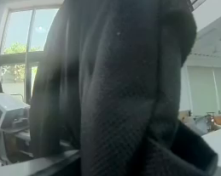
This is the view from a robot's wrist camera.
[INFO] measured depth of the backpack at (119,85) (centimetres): 6.7
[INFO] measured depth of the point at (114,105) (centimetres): 6.6
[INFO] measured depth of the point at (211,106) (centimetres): 401.9
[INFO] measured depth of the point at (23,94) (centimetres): 327.4
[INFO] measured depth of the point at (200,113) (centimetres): 386.1
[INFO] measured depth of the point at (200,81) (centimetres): 404.8
